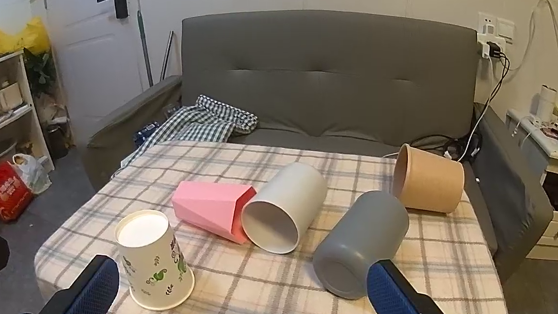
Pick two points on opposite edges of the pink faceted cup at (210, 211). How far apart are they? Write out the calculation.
Actual span ≈ 5.8 cm
Opposite edges: (207, 231), (216, 182)
Span in the image = √((216 − 207)² + (231 − 182)²) = 50 px
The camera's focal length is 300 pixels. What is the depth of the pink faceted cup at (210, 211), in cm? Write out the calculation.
Distance from the camera = focal length × actual span ÷ span in the image = 300 × 5.8 ÷ 50 = 34.8 cm
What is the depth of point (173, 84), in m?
1.221
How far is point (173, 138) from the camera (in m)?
0.993
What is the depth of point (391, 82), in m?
0.887
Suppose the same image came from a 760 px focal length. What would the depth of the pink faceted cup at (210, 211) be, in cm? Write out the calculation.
Distance from the camera = focal length × actual span ÷ span in the image = 760 × 5.8 ÷ 50 = 88.2 cm
